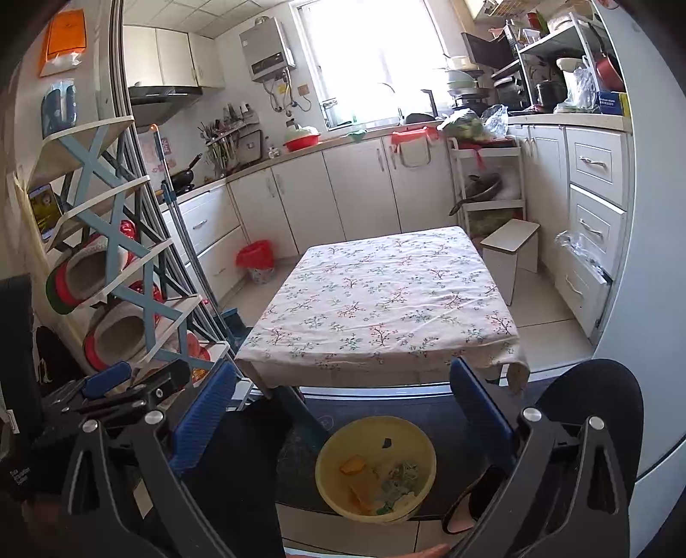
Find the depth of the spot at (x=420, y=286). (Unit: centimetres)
52.3cm
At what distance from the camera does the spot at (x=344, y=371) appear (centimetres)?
40.0cm
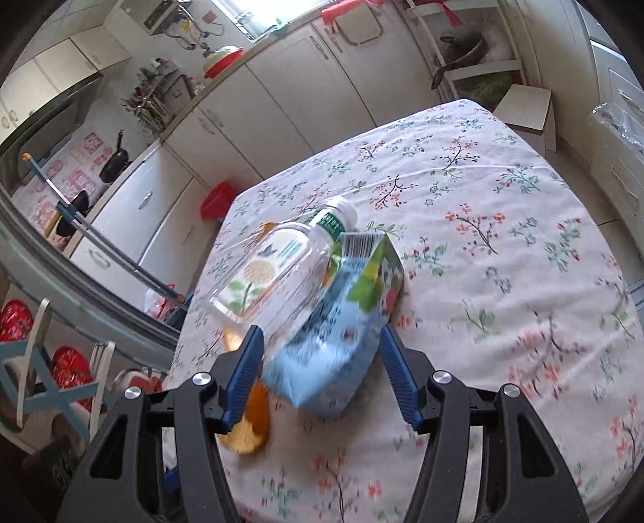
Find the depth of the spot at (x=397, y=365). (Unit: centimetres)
8.8cm
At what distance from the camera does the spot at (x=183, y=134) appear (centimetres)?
112.1cm
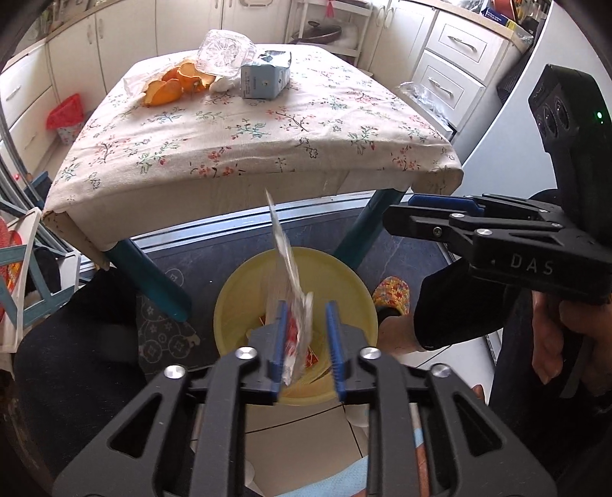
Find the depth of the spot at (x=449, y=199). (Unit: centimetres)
14.4cm
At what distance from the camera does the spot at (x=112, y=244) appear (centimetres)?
21.7cm
